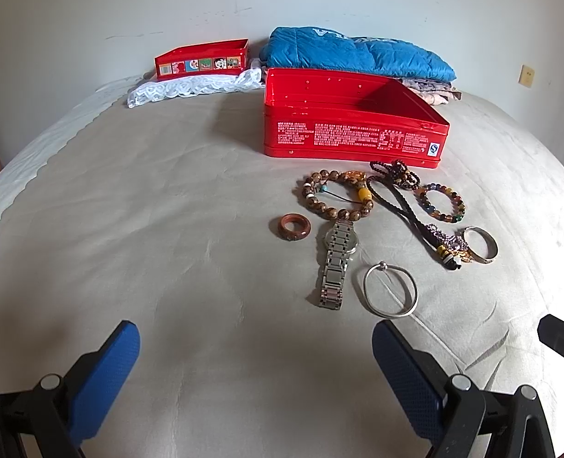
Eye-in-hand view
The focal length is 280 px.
Between point (336, 383) and point (93, 264), the greater distance from the camera belongs to point (93, 264).
Between point (188, 88) and point (339, 209), the greater distance from the camera belongs to point (188, 88).
Between point (403, 345) and point (66, 158), the greater distance from the camera belongs to point (66, 158).
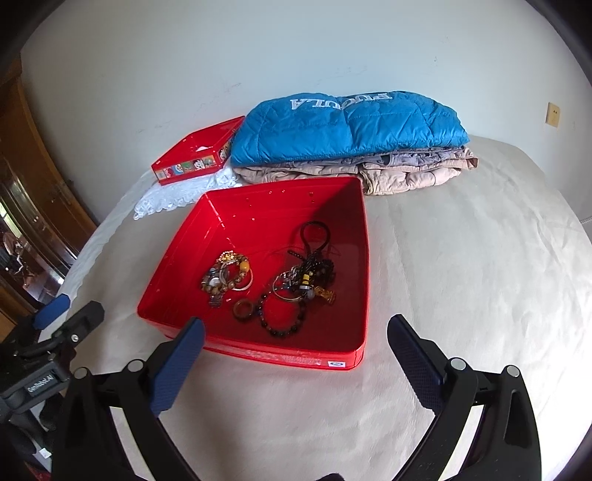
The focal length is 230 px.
Between point (129, 303) and point (146, 125), the greater distance from the camera belongs to point (146, 125).
Between point (367, 440) and point (361, 148), the greater distance from the camera belongs to point (361, 148).
Between point (189, 148) and point (410, 191), the greater distance from the camera belongs to point (189, 148).
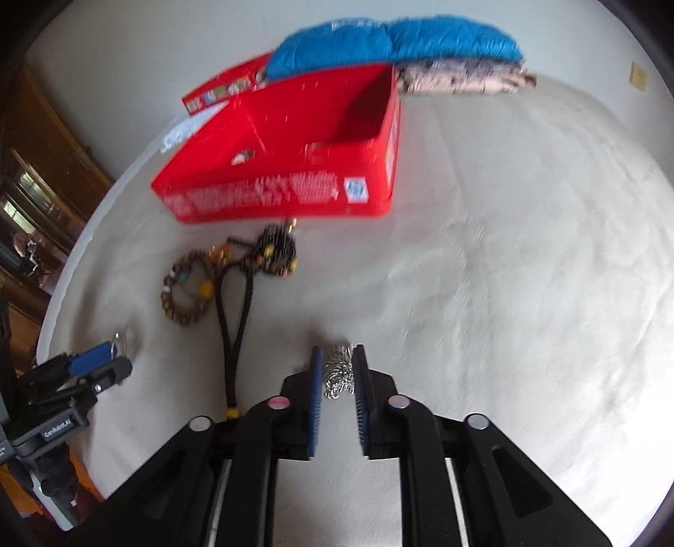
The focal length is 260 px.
Between point (449, 395) and point (444, 153), the greater distance from the camera belongs to point (444, 153).
Between point (290, 439) and point (395, 273), the greater distance from the camera belongs to point (395, 273).
Between point (464, 245) and point (140, 252), the greater distance from the camera belongs to point (140, 252).
